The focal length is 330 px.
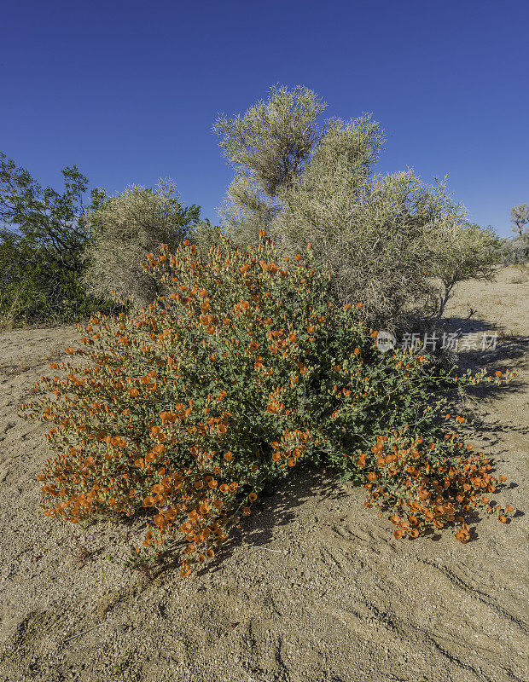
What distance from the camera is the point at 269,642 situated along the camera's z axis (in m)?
2.03

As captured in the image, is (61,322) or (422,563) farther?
(61,322)

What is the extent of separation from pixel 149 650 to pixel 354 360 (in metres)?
2.94

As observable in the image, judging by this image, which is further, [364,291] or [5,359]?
[5,359]

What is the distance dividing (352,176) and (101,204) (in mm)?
8704

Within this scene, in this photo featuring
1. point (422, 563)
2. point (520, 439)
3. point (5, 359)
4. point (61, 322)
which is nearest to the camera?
point (422, 563)

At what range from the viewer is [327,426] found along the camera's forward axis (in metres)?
3.03

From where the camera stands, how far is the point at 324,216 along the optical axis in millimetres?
5922

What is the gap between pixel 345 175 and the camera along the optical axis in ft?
22.3

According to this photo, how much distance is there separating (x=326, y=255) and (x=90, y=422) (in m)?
4.46

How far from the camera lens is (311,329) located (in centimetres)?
306

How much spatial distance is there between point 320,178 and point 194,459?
653cm

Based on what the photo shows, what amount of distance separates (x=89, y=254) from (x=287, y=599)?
40.0ft

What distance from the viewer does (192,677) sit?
1874 mm

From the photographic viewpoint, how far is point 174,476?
97.4 inches

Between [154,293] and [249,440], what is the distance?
875 centimetres

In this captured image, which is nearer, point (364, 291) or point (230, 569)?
point (230, 569)

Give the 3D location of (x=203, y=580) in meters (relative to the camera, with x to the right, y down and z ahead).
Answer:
(-0.45, 1.77, 2.47)

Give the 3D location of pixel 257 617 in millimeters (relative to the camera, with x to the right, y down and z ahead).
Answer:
(-47, 1806, 2176)

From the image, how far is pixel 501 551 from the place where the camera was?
2.62m

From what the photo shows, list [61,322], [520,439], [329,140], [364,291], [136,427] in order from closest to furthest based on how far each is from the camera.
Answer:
1. [136,427]
2. [520,439]
3. [364,291]
4. [329,140]
5. [61,322]

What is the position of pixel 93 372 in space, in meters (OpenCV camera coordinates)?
(-1.69, 0.32, 3.30)

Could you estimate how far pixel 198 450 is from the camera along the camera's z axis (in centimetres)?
263
